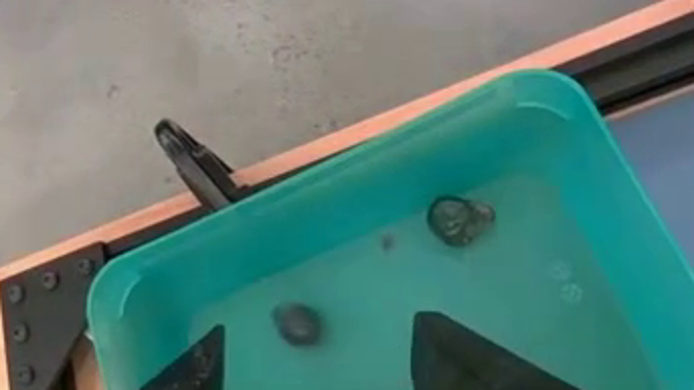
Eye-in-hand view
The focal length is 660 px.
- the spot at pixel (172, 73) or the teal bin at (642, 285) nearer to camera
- The teal bin at (642, 285).
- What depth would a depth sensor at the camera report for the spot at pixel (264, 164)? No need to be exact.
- 30 centimetres.
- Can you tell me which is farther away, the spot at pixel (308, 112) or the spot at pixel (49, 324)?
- The spot at pixel (308, 112).
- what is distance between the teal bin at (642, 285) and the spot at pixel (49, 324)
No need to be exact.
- 23 centimetres.
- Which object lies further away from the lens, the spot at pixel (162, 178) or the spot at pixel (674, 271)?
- The spot at pixel (162, 178).
